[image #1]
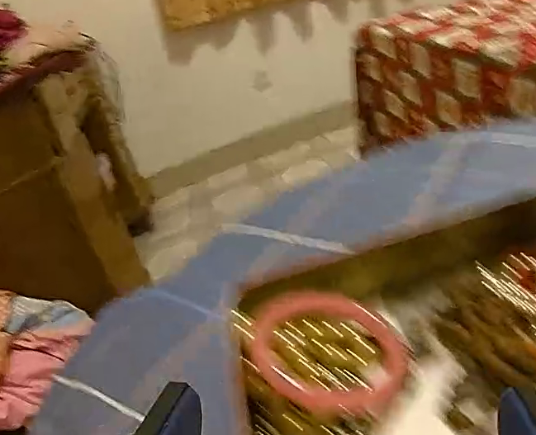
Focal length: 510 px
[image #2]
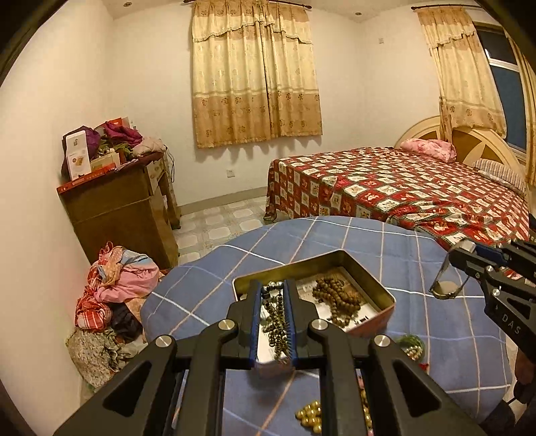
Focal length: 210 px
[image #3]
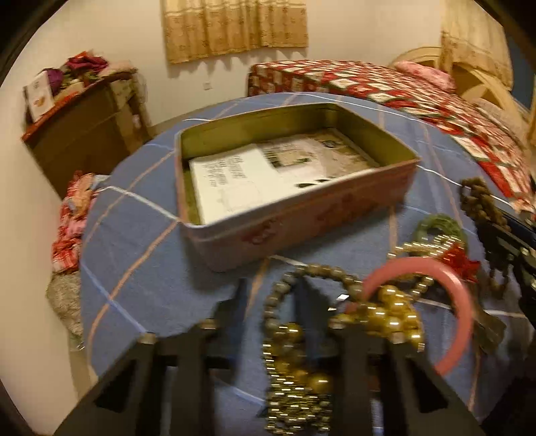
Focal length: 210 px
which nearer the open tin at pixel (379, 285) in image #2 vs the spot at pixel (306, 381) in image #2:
The spot at pixel (306, 381) in image #2
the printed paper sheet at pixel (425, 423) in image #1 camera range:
22 centimeters
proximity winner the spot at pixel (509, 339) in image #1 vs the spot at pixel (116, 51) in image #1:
The spot at pixel (509, 339) in image #1
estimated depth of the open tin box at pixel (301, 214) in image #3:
12 centimeters
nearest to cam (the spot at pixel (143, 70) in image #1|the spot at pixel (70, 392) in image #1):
The spot at pixel (70, 392) in image #1
